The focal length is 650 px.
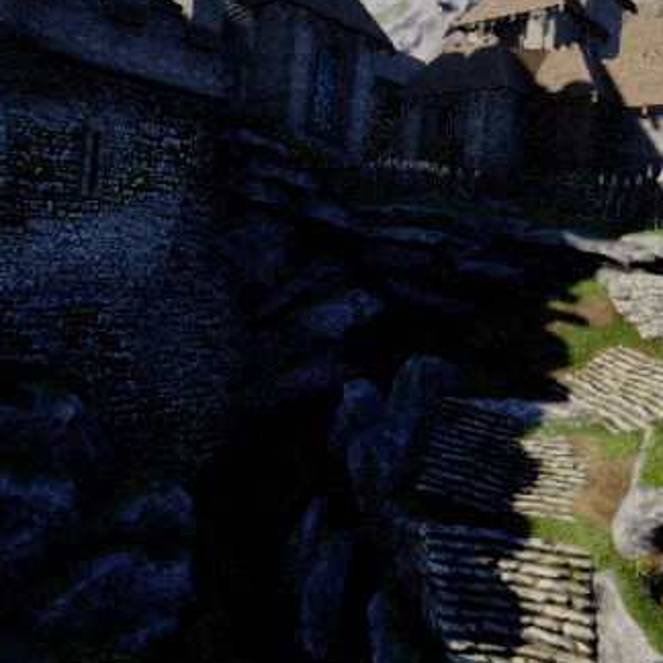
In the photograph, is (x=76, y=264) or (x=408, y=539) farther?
(x=76, y=264)

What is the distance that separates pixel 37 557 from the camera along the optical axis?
17.1 metres

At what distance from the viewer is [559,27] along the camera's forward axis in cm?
3612

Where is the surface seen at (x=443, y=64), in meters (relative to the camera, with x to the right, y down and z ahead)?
(6.01, -14.72, 34.80)

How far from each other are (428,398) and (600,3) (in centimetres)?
3084

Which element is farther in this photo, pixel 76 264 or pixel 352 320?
pixel 352 320

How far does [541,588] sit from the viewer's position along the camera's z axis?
55.1 ft

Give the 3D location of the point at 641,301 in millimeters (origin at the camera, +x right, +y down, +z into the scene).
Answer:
(11417, -1306, 25489)

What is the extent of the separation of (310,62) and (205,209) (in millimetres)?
8157

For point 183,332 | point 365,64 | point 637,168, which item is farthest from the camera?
point 637,168

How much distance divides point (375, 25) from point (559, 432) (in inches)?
764

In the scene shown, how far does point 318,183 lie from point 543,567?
16.4m

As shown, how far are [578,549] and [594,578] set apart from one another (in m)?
0.74

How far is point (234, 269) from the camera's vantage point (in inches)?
969

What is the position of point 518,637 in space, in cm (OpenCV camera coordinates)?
(405, 664, 1595)

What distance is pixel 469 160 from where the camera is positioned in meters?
32.8

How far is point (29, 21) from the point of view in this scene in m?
17.6

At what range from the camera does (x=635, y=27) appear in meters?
55.9

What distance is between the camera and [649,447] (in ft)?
59.6

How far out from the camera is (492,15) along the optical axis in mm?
37979

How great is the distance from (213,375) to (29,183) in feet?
31.3

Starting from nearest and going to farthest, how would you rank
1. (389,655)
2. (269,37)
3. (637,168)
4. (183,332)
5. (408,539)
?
(389,655)
(408,539)
(183,332)
(269,37)
(637,168)

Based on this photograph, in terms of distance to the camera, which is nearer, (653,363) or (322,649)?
(322,649)
